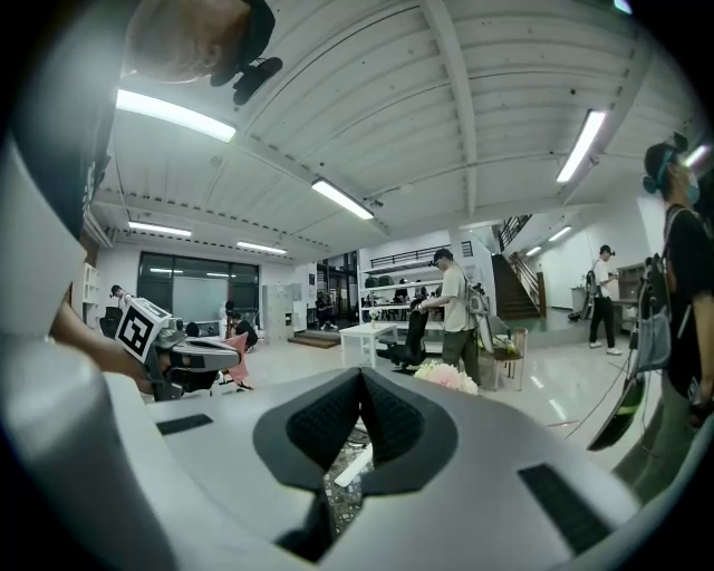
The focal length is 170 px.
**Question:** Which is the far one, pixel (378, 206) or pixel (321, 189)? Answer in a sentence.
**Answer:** Seen from the camera, of pixel (378, 206) and pixel (321, 189) the further one is pixel (378, 206).

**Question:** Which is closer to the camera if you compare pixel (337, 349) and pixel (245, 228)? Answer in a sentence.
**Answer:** In this photo, of pixel (337, 349) and pixel (245, 228), the one closer to the camera is pixel (245, 228).

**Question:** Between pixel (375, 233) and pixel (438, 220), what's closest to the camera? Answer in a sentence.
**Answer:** Of pixel (375, 233) and pixel (438, 220), nearest the camera position is pixel (438, 220).

